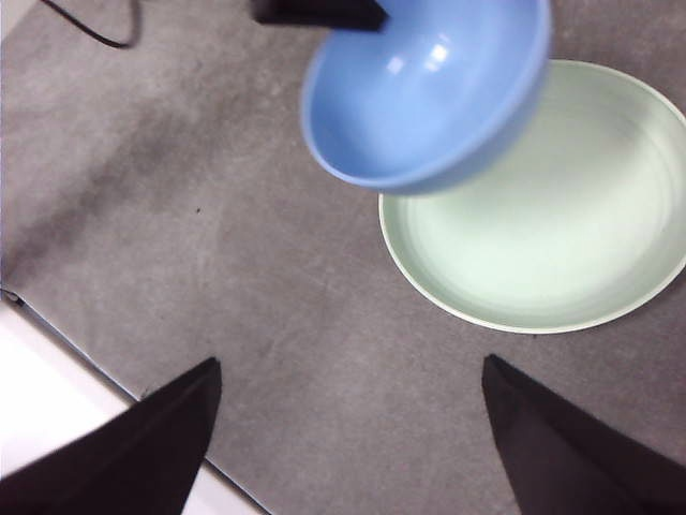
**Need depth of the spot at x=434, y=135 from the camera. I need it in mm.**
Around 285 millimetres.

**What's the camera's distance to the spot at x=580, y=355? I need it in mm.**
Maybe 289 millimetres.

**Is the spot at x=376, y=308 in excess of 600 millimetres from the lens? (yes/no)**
No.

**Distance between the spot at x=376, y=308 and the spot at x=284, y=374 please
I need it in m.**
Roughly 0.081 metres in a straight line.

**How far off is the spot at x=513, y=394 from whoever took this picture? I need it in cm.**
Its depth is about 10.1 centimetres.

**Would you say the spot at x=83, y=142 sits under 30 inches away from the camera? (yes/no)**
Yes.

